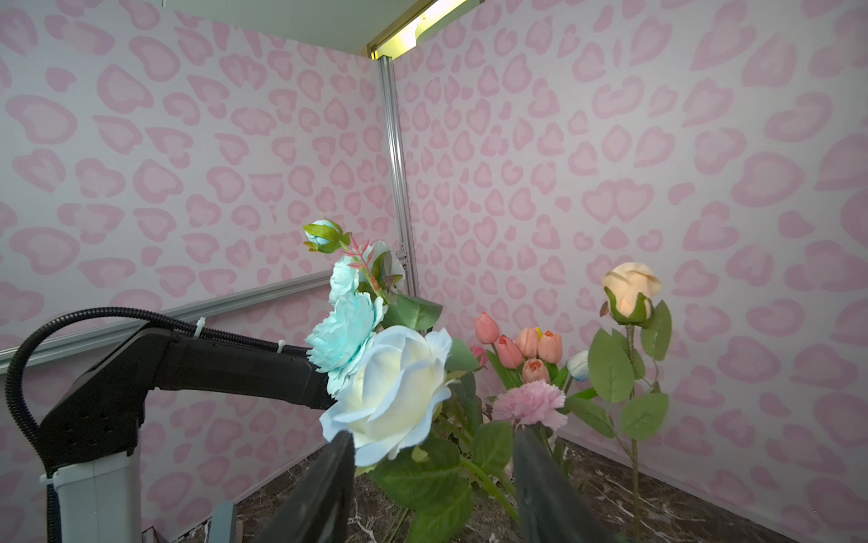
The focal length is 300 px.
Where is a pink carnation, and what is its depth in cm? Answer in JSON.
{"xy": [529, 404], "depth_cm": 28.8}
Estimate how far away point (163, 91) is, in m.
0.58
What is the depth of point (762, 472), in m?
0.50
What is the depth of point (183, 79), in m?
0.60
